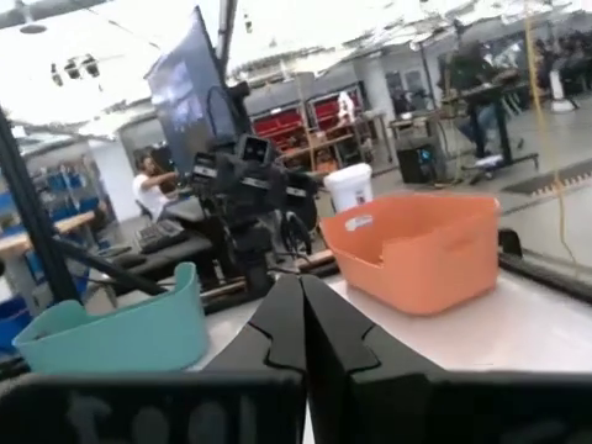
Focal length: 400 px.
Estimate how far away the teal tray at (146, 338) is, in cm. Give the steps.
Real span ≈ 25.2 cm
Edges: (30, 365), (202, 309)
Span in the image = √((202 - 30)² + (365 - 309)²) = 181 px
Distance from the camera = focal length × real span / span in the image = 400 × 25.2 / 181 = 55.7 cm
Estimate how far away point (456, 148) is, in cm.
434.2
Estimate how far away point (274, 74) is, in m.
4.68
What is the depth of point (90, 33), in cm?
420.5
